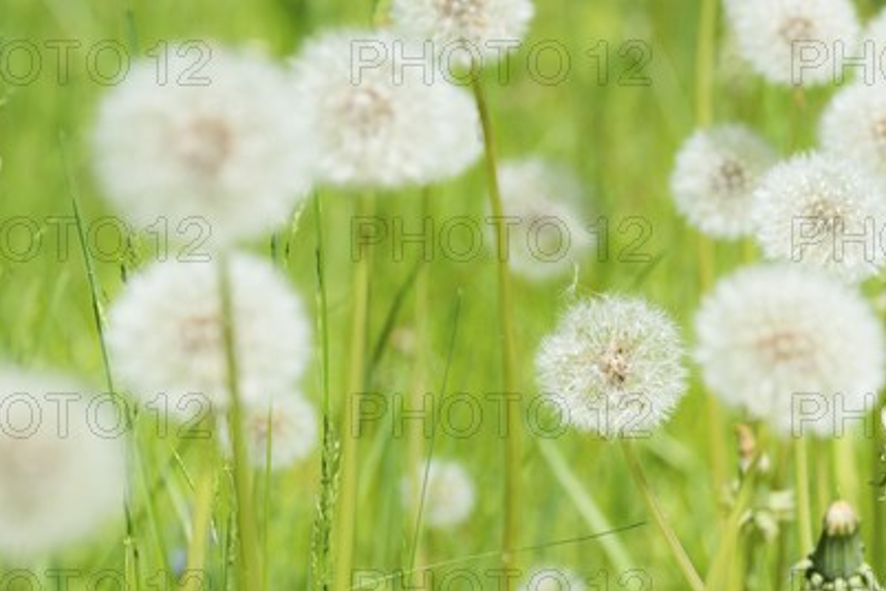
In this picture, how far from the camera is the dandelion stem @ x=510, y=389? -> Approximately 0.726 m.
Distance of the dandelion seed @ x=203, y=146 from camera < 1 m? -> yes
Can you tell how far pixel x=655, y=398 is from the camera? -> I'd estimate 0.663 m.
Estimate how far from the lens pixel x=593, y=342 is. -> Pixel x=593, y=342 sits about 0.670 m away.
